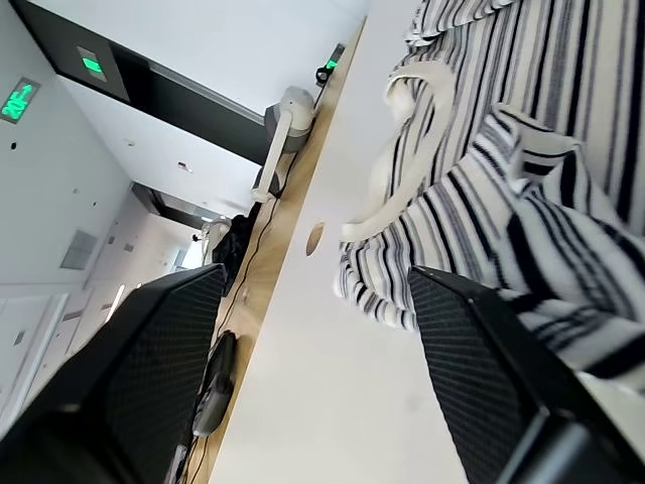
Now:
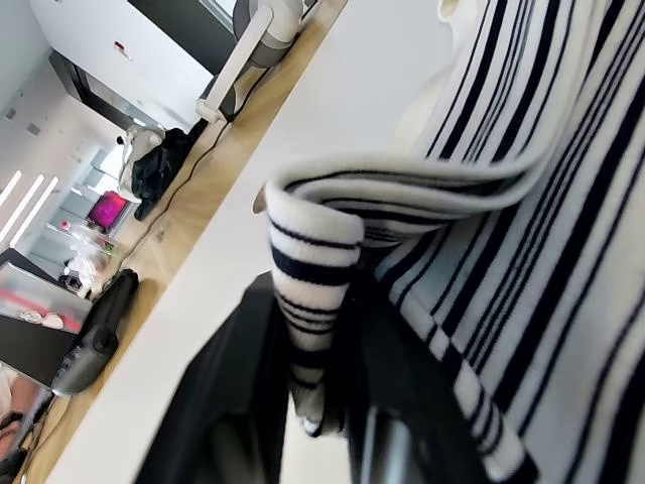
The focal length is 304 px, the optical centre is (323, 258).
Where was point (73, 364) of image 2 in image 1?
[205, 406]
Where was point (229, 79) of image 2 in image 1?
[271, 168]
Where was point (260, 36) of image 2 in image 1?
[287, 132]
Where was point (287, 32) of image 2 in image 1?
[306, 122]
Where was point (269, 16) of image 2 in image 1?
[290, 116]
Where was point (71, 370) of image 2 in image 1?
[204, 411]
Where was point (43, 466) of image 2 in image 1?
out of view
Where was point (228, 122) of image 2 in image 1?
[277, 199]
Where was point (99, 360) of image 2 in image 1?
[222, 400]
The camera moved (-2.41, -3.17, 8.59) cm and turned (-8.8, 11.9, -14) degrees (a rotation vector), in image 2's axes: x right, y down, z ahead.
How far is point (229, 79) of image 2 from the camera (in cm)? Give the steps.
Match in image 1: (271, 168)
Lens distortion: small
With the camera's turn undone = (271, 168) rotated by (8.8, -11.9, 14) degrees = (230, 88)
Shift in y = 88 - 79 = 9 px, too small to triangulate
Depth by eye: about 54.9 cm
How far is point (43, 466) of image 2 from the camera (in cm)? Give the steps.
Match in image 1: out of view, so can't triangulate
Depth by eye: about 38.1 cm
